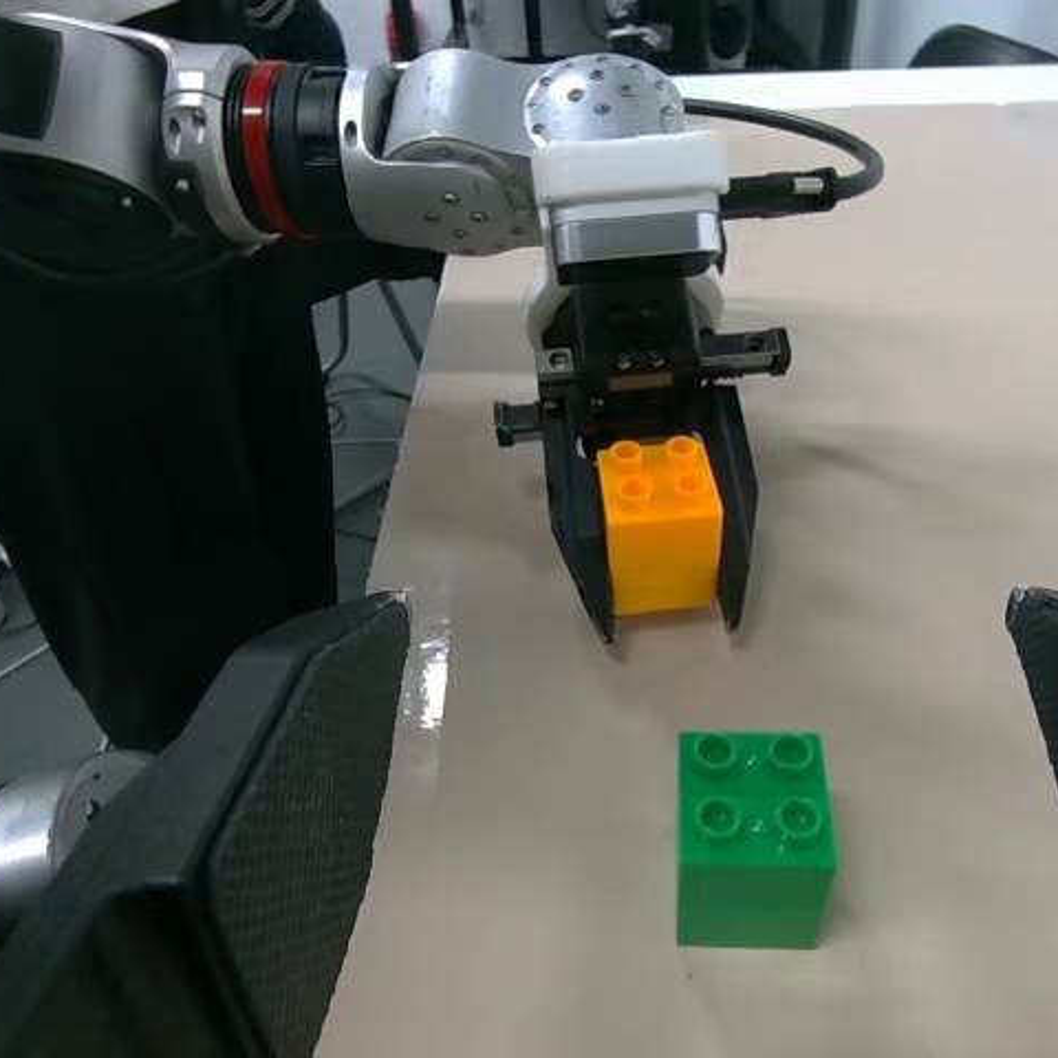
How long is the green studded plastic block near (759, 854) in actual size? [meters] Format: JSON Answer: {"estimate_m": 0.04}
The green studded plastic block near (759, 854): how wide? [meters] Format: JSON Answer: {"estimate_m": 0.03}
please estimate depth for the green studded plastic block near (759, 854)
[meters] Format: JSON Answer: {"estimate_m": 0.16}
